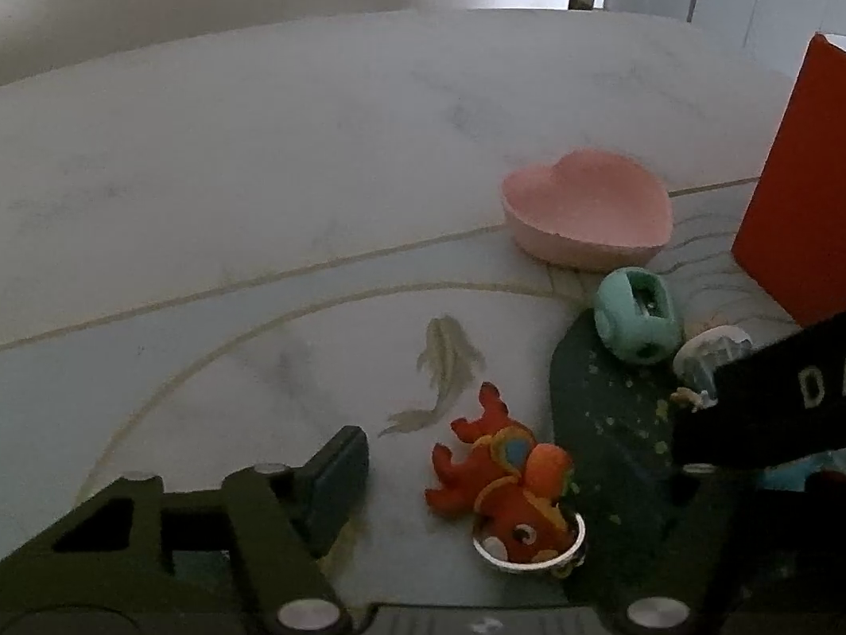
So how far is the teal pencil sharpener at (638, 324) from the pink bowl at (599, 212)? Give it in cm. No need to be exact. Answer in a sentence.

The Euclidean distance from the teal pencil sharpener at (638, 324) to the pink bowl at (599, 212) measures 7 centimeters.

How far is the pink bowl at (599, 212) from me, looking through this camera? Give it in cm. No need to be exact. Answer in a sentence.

In camera coordinates, the pink bowl at (599, 212) has a depth of 24 centimeters.

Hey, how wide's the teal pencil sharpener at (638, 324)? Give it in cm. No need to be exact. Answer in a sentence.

For the teal pencil sharpener at (638, 324), the width is 3 centimeters.

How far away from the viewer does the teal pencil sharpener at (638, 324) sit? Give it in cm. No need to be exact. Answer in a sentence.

The teal pencil sharpener at (638, 324) has a depth from the camera of 19 centimeters.

